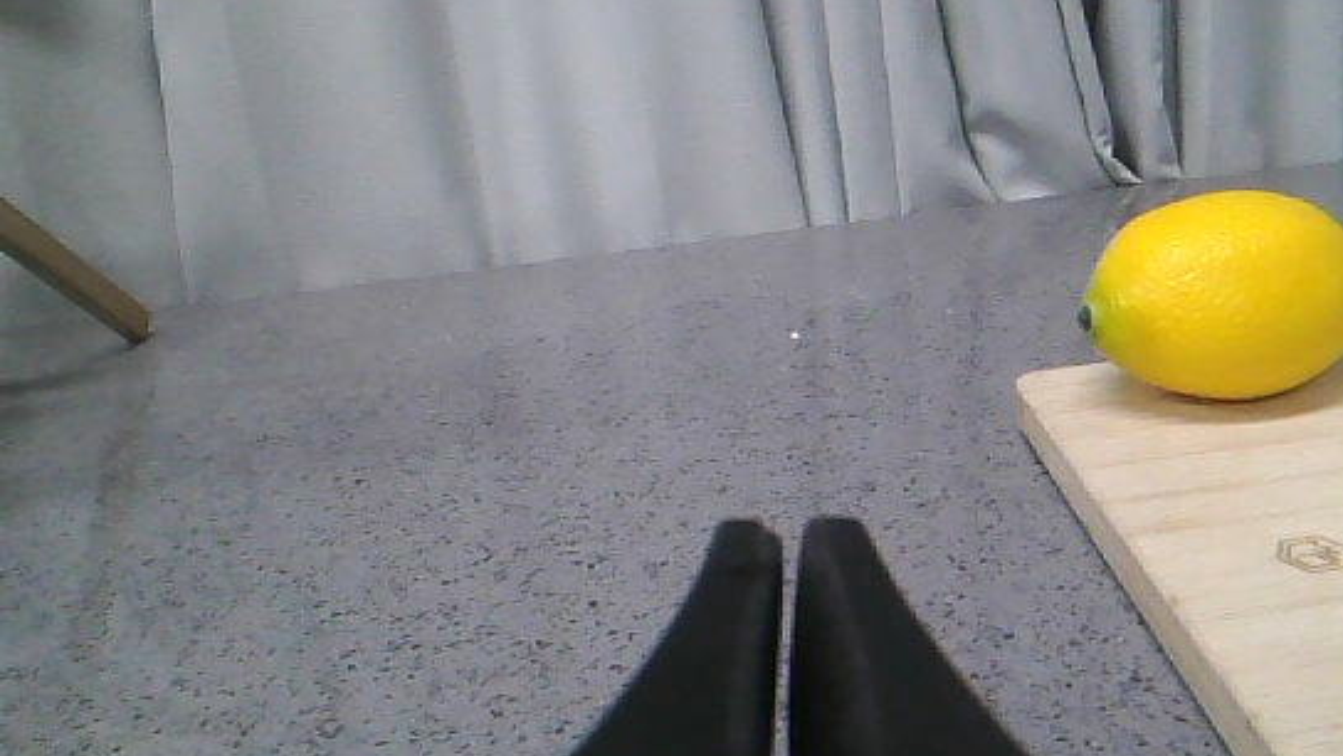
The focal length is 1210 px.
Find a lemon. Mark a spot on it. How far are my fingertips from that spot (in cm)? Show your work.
Where the fingertips would meet: pixel (787, 605), depth: about 11.6 cm
Lemon: pixel (1230, 295), depth: about 35.6 cm
Forward = object depth - fingertip depth = 35.6 - 11.6 = 24.0 cm
Right of the fingertips: about 12.8 cm
Down from the fingertips: about -2.2 cm
Total distance = sqrt(forward^2 + right^2 + down^2) = sqrt(24.0^2 + 12.8^2 + (-2.2)^2) = 27.3 cm
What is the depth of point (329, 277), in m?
0.750
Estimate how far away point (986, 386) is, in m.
0.475
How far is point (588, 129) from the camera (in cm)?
75.0
